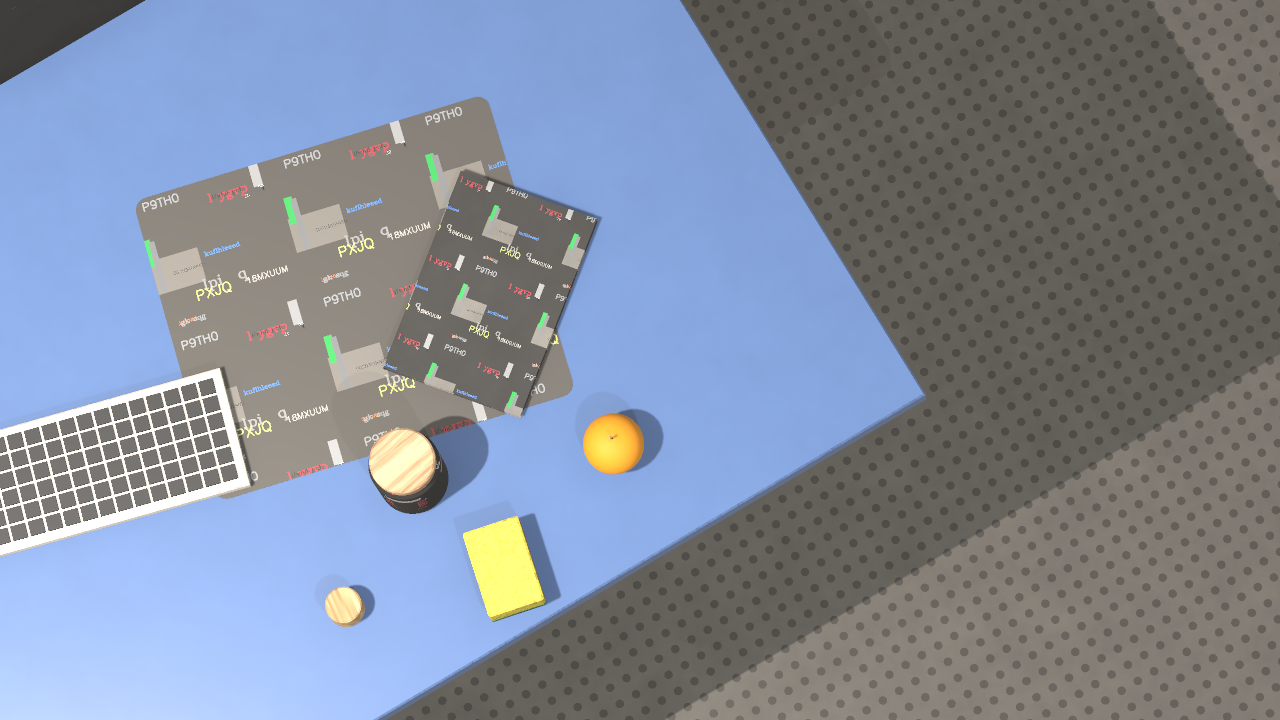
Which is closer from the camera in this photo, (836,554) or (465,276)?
(465,276)

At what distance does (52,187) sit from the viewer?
16.556 feet

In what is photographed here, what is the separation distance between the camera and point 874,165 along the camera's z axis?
5.824 metres

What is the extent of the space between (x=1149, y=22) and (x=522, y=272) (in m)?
1.184

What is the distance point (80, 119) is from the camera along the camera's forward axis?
506.0cm

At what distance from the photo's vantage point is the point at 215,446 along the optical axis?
16.266 ft

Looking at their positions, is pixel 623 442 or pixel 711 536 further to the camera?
pixel 711 536

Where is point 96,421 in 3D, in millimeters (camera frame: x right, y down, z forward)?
(-570, 64, 4972)

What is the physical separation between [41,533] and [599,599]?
97.8 cm

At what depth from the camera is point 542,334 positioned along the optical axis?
4.967 meters

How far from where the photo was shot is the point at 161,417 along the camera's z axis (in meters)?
4.968

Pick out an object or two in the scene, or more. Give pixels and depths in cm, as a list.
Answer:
- keyboard [118,461]: 496.1 cm
- sponge [504,569]: 489.2 cm

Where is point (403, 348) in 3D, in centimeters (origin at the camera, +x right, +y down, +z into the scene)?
(-24.8, -1.2, 497.4)

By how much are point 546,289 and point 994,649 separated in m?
0.981

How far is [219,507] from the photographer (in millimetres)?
4962

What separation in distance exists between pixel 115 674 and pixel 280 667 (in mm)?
173

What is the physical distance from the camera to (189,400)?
4973 millimetres
